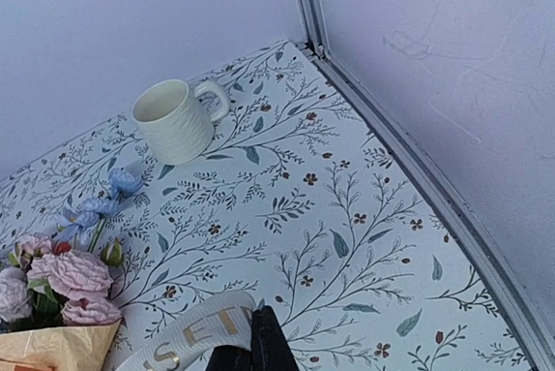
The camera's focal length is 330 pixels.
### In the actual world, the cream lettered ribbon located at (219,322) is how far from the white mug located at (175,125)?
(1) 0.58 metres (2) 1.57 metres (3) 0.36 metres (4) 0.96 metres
3

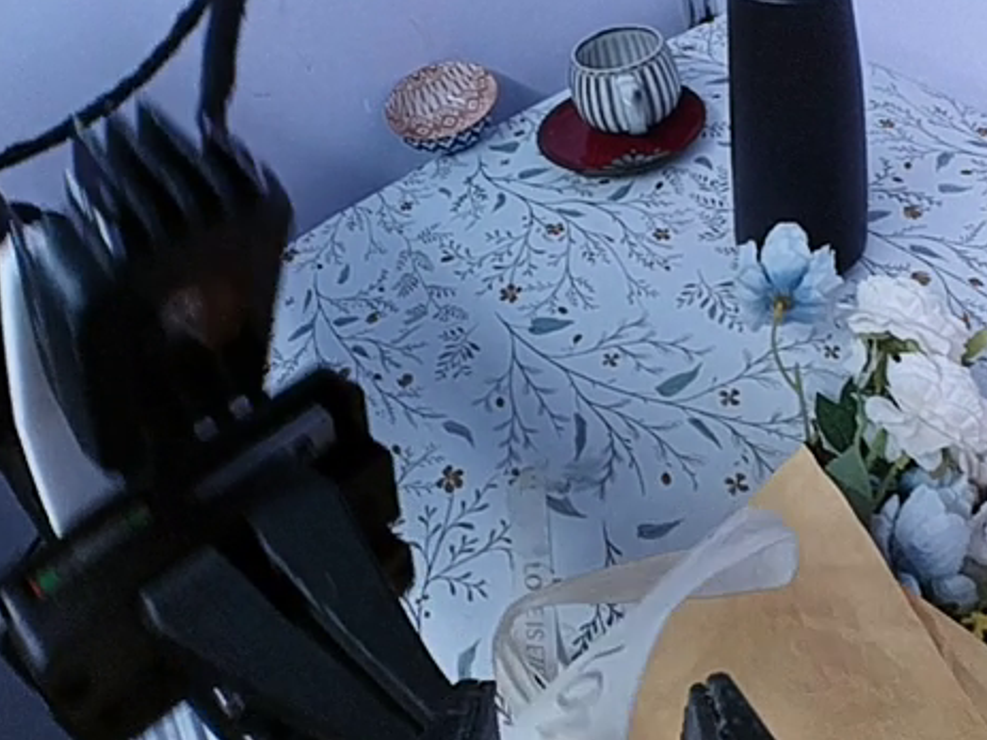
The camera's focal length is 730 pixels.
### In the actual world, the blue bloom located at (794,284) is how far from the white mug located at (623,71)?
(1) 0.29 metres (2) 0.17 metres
1

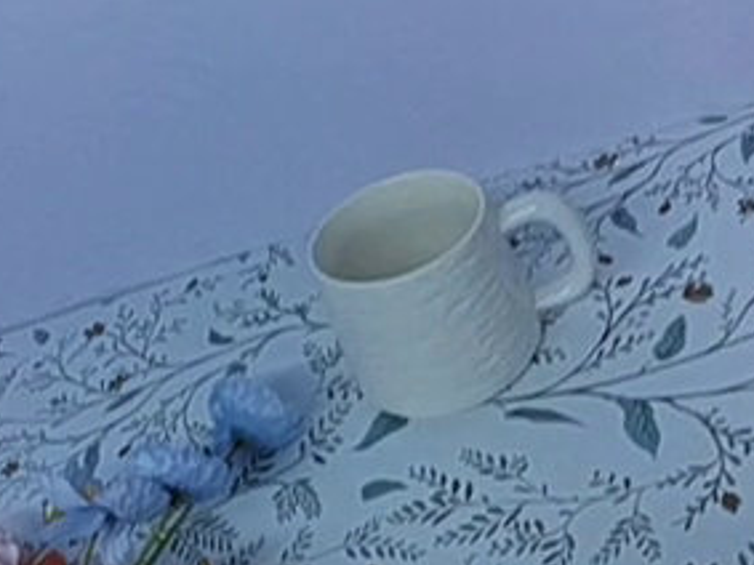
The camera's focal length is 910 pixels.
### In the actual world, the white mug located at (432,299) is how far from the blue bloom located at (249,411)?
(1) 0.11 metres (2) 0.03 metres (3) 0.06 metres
1

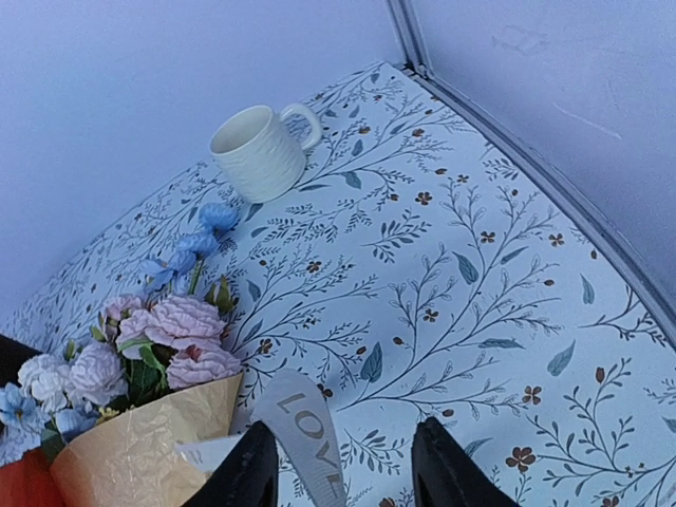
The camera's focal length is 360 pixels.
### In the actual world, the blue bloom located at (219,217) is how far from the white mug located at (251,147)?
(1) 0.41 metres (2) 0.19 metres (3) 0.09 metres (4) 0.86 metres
3

